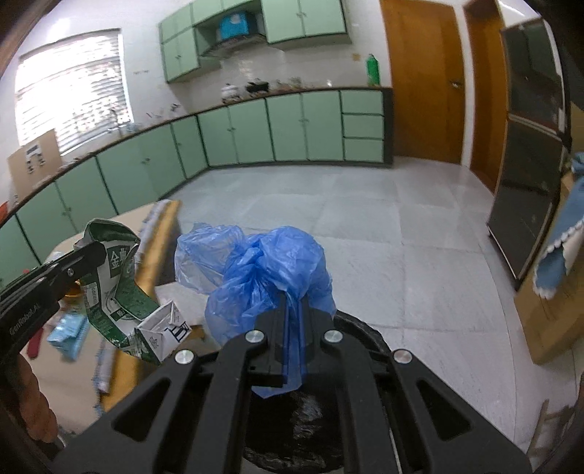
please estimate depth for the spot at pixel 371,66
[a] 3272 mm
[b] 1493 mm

b

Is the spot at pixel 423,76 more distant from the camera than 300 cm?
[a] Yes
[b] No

b

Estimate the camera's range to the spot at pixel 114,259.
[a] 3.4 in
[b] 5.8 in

b

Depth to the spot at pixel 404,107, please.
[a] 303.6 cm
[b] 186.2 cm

b

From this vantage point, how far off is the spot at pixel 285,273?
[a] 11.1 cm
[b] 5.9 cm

a

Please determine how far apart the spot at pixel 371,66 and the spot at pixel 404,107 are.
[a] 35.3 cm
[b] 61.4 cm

b

